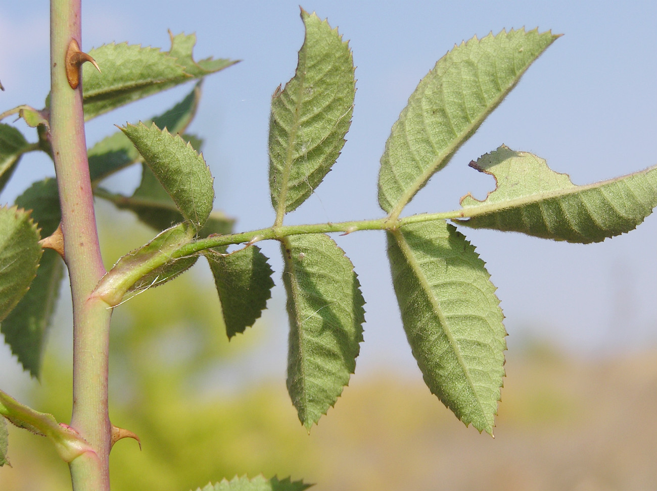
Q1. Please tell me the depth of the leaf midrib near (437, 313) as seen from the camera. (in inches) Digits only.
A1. 4.0

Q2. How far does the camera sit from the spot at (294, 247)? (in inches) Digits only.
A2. 4.1

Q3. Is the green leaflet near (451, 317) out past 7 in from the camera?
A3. No

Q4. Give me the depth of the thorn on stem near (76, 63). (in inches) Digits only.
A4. 4.0

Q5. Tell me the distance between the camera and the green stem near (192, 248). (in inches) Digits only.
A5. 3.8

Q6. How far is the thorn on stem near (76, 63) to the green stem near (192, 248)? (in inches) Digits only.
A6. 1.1

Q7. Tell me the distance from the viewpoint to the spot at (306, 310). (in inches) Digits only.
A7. 4.1

